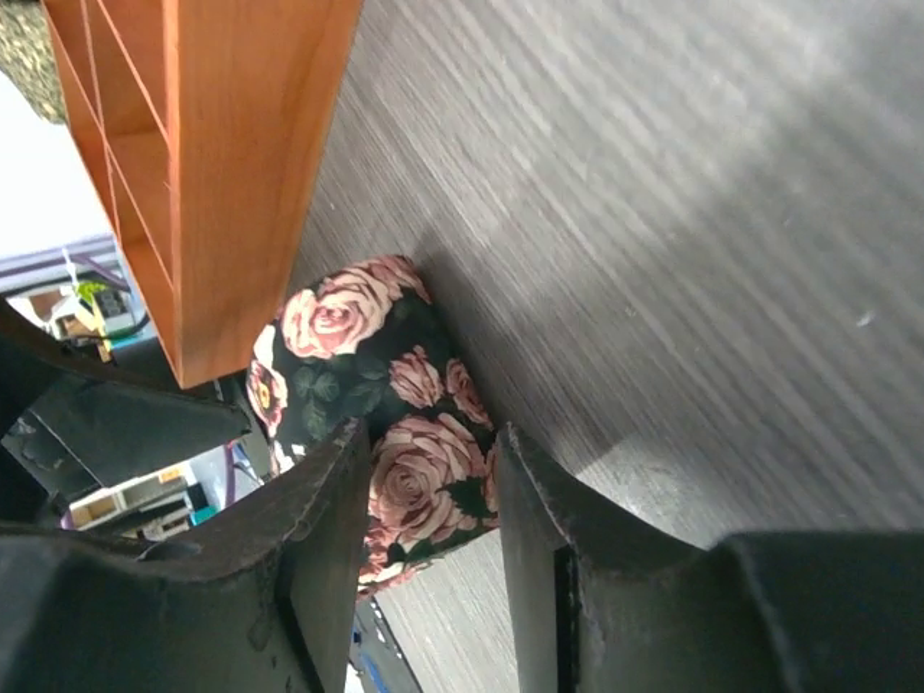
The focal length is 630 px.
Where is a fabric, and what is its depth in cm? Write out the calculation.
Pixel: (355, 357)
Endpoints: (305, 289), (438, 555)
Size in the image = √((438 − 305)² + (555 − 289)²) = 297 px
Physical size ≈ 7.6 cm
Depth = focal length × physical size / size in the image = 630 × 7.6 / 297 = 16.1 cm
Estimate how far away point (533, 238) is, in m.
0.141
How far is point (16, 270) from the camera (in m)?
0.628
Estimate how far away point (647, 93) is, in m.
0.106
